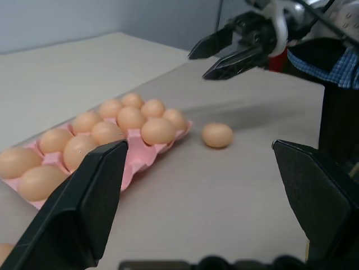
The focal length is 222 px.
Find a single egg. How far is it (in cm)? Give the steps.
Location: (216, 135)
Edge pixels: (201, 135), (233, 135)
Size in pixels = 233 - 201 = 32 px
True size ≈ 4.8 cm
Depth = focal length · true size / size in pixels = 222 · 4.8 / 32 = 33.3 cm
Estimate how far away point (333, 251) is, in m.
0.07
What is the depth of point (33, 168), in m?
0.22
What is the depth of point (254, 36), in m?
0.27
